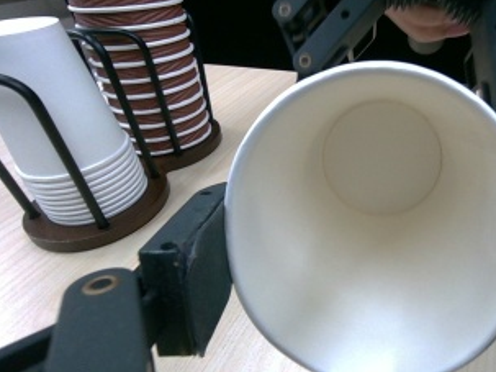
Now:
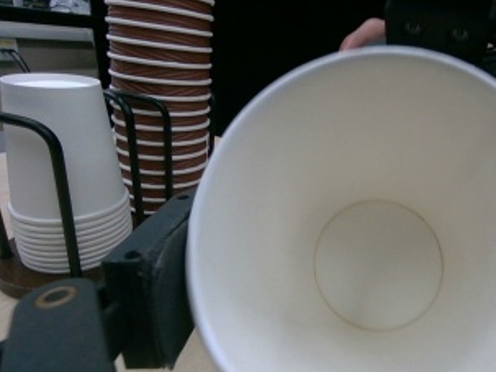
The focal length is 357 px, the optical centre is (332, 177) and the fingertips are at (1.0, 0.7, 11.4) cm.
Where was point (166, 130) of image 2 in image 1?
[148, 64]
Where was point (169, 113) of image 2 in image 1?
[146, 44]
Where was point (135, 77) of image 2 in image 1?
[97, 9]
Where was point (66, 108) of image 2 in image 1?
[31, 56]
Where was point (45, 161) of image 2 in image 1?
[28, 116]
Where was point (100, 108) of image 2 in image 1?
[70, 51]
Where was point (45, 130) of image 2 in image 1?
[16, 83]
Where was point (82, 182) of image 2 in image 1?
[77, 133]
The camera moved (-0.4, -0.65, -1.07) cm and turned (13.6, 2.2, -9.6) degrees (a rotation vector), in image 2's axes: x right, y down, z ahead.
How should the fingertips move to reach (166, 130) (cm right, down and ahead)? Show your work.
Same point in image 1: (148, 64)
Lens distortion: small
Corrected for the turn = (148, 64) rotated by (-13.6, -2.2, 9.6) degrees = (155, 122)
Shift in x = 155 - 166 = -11 px
Pixels from centre = 155 - 332 = -177 px
Depth = (focal length * move right - pixels from centre * move ahead) / shift = (357 * (-0.4) - (-177) * (-1.07)) / (-11) = (-142.8 - 189.39) / (-11) = -332.19 / (-11) = 30.2 cm
Right of the camera ≈ -14.2 cm
Down from the camera ≈ -4.0 cm
Offset = (right, down, depth) - fingertips = (-14.2, -4.0, 30.2) - (1.0, 0.7, 11.4) = (-15.2, -4.7, 18.8) cm
Would the fingertips close on that exact spot? no
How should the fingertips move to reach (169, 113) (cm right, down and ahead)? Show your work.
Same point in image 1: (146, 44)
Lens distortion: small
Corrected for the turn = (146, 44) rotated by (-13.6, -2.2, 9.6) degrees = (158, 104)
Shift in x = 158 - 169 = -11 px
Pixels from centre = 158 - 332 = -174 px
Depth = (focal length * move right - pixels from centre * move ahead) / shift = (357 * (-0.4) - (-174) * (-1.07)) / (-11) = (-142.8 - 186.18) / (-11) = -328.98 / (-11) = 29.9 cm
Right of the camera ≈ -13.8 cm
Down from the camera ≈ -5.4 cm
Offset = (right, down, depth) - fingertips = (-13.8, -5.4, 29.9) - (1.0, 0.7, 11.4) = (-14.8, -6.1, 18.5) cm
Would the fingertips close on that exact spot? no
